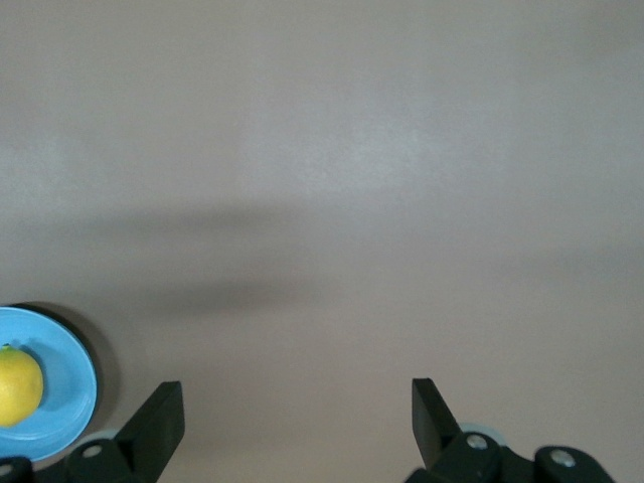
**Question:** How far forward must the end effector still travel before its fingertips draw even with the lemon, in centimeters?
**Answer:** 26.7 cm

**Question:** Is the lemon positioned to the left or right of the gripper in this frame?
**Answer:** left

